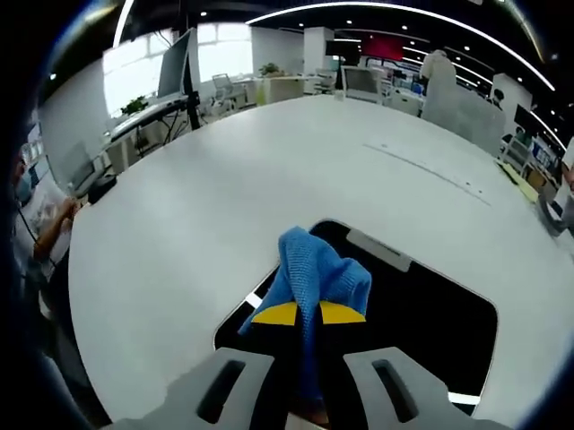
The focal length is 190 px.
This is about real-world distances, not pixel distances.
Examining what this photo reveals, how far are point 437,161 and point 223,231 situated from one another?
426 millimetres

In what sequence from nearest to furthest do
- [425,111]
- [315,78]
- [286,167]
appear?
[286,167]
[425,111]
[315,78]

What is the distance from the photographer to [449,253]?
6.24 inches

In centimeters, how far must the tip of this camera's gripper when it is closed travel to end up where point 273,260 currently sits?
5.1

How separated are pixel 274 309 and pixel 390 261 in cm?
11.2

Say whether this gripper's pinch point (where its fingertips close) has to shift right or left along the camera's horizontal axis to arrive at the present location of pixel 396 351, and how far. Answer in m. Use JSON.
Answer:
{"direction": "right", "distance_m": 0.026}

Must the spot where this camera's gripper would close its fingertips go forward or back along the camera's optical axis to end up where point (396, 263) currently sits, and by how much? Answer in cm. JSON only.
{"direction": "forward", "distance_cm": 2.2}

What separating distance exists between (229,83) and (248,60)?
158.2 centimetres

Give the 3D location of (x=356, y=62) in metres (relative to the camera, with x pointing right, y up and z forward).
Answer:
(0.613, 1.665, 1.410)

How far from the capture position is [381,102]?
1607 mm

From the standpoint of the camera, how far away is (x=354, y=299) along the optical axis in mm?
115

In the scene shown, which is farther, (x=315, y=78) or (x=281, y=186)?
(x=315, y=78)

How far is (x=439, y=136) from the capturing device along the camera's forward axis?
48.1 centimetres

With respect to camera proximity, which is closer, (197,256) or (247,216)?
(197,256)

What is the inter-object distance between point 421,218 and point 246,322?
0.712 ft

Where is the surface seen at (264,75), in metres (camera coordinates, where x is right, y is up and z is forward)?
(-0.716, 3.015, 3.068)

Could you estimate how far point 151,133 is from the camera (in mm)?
2339

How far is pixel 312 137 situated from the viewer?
1.180 ft

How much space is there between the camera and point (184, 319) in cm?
11.8

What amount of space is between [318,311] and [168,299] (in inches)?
5.22

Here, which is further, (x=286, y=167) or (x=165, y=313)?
(x=286, y=167)

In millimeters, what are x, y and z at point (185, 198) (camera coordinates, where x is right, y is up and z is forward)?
(-156, 29, 226)

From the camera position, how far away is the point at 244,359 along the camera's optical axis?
0.173ft

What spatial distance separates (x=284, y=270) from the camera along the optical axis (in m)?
0.129

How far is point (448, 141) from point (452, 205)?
1.447 feet

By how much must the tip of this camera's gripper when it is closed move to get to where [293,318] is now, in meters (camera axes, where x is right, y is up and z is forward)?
(-0.014, 0.006, -0.043)

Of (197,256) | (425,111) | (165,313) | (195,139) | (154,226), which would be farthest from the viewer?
(425,111)
